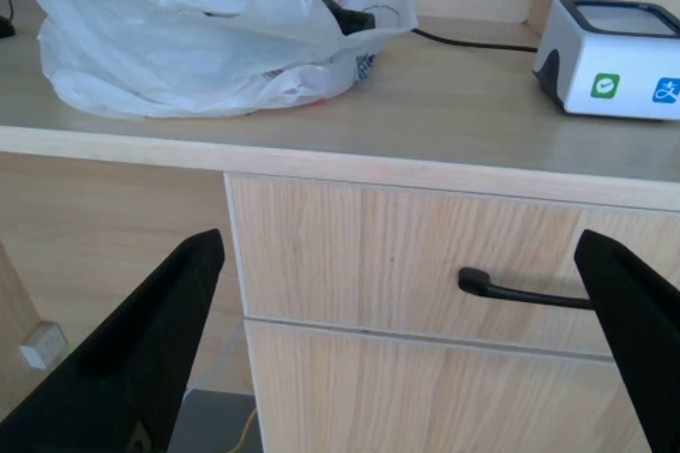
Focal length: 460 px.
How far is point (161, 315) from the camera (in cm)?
9.4
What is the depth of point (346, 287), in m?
0.354
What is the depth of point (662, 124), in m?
0.335
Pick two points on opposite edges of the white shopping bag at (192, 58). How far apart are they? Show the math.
True size ≈ 23.9 cm
Opposite edges: (43, 58), (374, 58)
Size in pixels = 374 - 43 = 331 px
